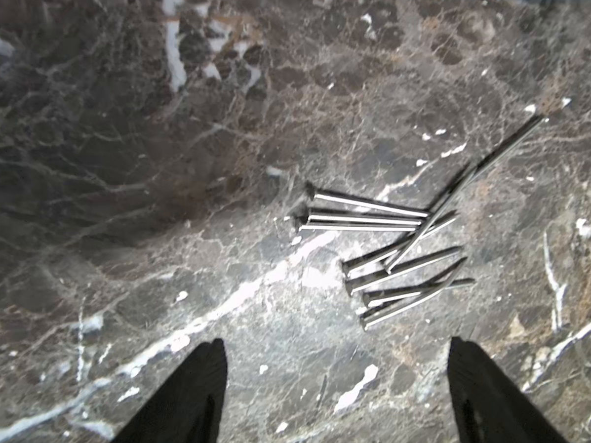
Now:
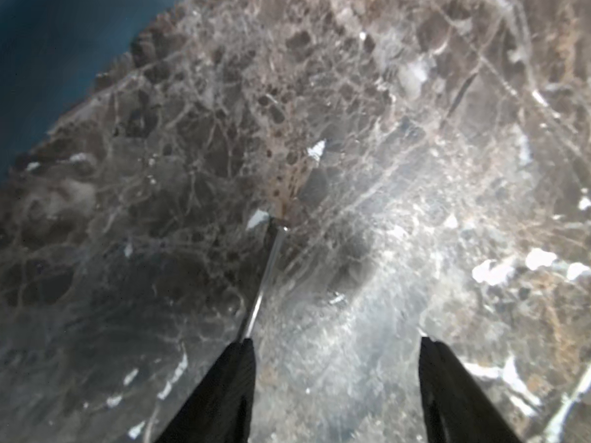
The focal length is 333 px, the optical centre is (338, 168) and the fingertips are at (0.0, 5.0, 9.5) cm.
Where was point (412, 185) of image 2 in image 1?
[583, 152]
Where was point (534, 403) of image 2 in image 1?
[558, 324]
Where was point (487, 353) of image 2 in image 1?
[559, 271]
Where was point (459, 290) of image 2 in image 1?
[569, 224]
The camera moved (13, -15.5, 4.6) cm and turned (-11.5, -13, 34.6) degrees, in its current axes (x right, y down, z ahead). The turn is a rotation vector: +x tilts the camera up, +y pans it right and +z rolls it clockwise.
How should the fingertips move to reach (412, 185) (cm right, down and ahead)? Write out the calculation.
In image 1: (583, 152)
Lens distortion: small
Without the rotation = (583, 152) rotated by (11.5, 13, -34.6) degrees = (653, -135)
Parallax in y = -135 - 185 = -320 px
Pixels from centre = -135 - 168 = -303 px
Depth = (focal length · move down - pixels from centre · move ahead) / parallax = (333 · (-15.5) - (-303) · 4.6) / (-320) = (-5161.5 - (-1393.8)) / (-320) = -3767.7 / (-320) = 11.8 cm
Right of the camera = (x - centre x) · depth / focal length = (412 - 338) · 11.8 / 333 = 2.6 cm
Down from the camera = (y - centre y) · depth / focal length = (185 - 168) · 11.8 / 333 = 0.6 cm
From the fingertips = (right, down, depth) - fingertips = (2.6, 0.6, 11.8) - (0.0, 5.0, 9.5) = (2.6, -4.4, 2.3) cm
Between the fingers? no
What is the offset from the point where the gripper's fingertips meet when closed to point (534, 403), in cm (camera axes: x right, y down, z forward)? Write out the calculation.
In image 1: (558, 324)
Lens distortion: small
Without the rotation = (558, 324) rotated by (11.5, 13, -34.6) degrees = (718, 76)
Parallax in y = 76 - 403 = -327 px
Pixels from centre = 76 - 168 = -92 px
Depth = (focal length · move down - pixels from centre · move ahead) / parallax = (333 · (-15.5) - (-92) · 4.6) / (-327) = (-5161.5 - (-423.2)) / (-327) = -4738.3 / (-327) = 14.5 cm
Right of the camera ≈ 8.5 cm
Down from the camera ≈ 9.6 cm
From the fingertips = (right, down, depth) - fingertips = (8.5, 9.6, 14.5) - (0.0, 5.0, 9.5) = (8.5, 4.6, 5.0) cm
Between the fingers? no
